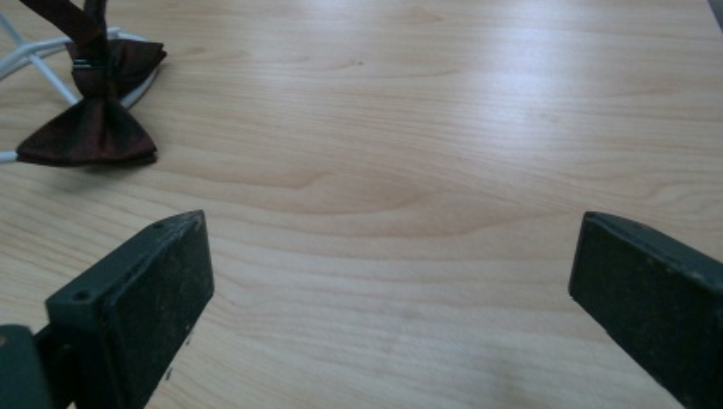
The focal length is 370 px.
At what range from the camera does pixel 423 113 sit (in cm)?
20.7

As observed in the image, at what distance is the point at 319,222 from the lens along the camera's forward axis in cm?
16.9

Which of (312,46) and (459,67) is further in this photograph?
(312,46)

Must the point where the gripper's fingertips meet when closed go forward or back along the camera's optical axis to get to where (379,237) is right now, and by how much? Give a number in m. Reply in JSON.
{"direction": "forward", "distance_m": 0.049}

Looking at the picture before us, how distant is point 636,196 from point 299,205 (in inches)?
5.91

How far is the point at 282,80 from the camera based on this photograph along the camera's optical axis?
9.45 inches

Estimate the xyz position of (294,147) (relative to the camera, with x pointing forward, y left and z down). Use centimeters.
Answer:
(20.1, 3.6, -3.1)

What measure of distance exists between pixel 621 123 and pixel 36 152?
0.956 feet

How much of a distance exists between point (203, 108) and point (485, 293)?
0.641ft

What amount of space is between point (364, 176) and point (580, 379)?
0.388ft

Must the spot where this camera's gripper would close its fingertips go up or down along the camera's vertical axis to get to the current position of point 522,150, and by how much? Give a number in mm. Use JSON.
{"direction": "up", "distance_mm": 33}

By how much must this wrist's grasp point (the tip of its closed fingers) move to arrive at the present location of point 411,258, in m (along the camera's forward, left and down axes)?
(0.041, -0.012, 0.016)

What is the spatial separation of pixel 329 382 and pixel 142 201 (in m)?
0.134

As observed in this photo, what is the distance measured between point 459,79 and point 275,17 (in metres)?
0.163

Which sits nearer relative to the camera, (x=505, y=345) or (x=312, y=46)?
(x=505, y=345)

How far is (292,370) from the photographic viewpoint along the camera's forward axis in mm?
131

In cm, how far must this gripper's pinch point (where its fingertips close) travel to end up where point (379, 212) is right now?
5.7

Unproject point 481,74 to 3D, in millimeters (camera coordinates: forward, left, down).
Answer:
(222, -73, -78)

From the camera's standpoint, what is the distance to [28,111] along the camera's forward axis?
24.6 centimetres

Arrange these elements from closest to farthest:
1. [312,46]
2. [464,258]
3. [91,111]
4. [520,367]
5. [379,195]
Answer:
[520,367]
[464,258]
[379,195]
[91,111]
[312,46]

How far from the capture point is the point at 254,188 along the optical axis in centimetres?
18.6

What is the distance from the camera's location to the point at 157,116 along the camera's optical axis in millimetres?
230

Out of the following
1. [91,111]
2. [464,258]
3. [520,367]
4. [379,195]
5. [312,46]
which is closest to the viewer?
[520,367]

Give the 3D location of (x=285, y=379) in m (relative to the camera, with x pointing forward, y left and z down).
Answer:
(0.130, 0.026, 0.062)

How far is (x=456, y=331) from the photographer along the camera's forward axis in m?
0.134

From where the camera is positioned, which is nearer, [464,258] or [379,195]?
[464,258]

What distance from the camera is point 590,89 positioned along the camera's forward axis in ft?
0.670
